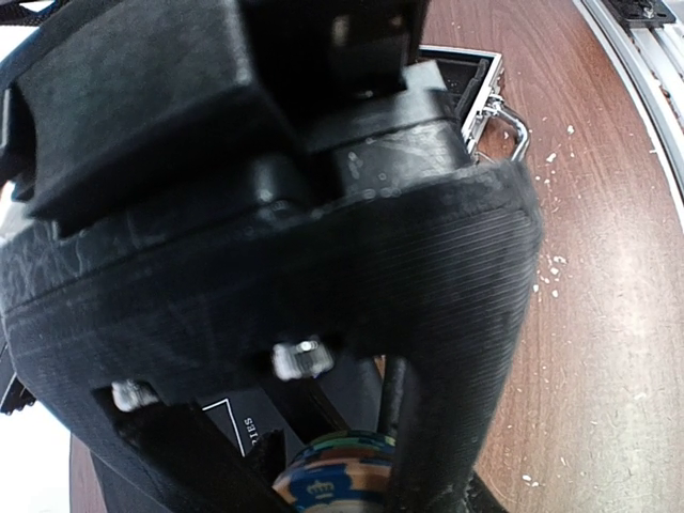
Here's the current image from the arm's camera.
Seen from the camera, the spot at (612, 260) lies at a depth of 192 mm.
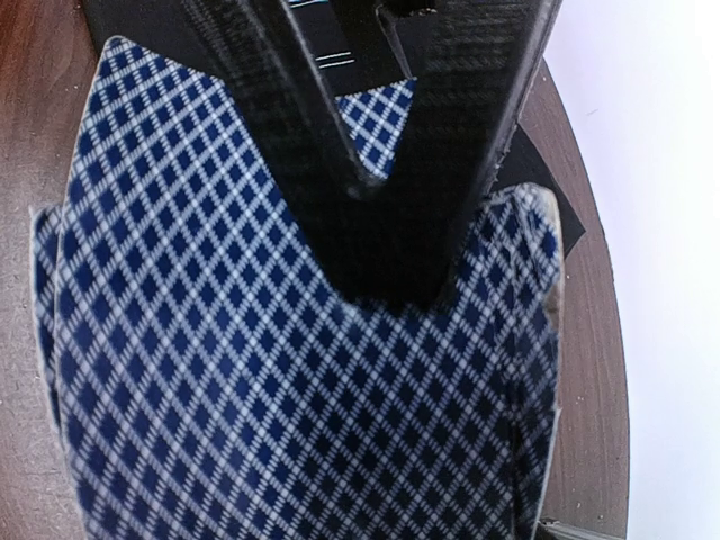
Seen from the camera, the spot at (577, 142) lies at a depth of 512 mm.
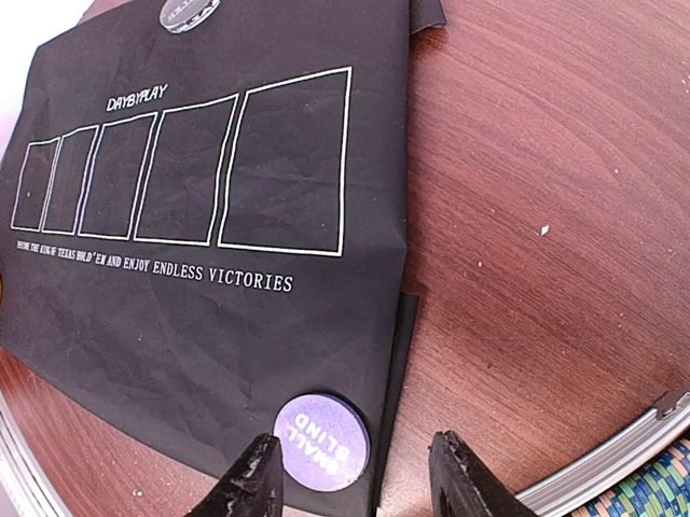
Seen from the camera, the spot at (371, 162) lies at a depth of 169 mm.
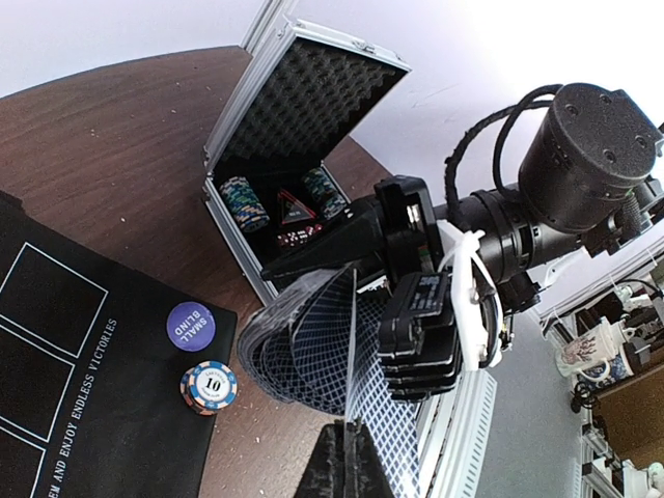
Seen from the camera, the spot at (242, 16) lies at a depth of 630 mm.
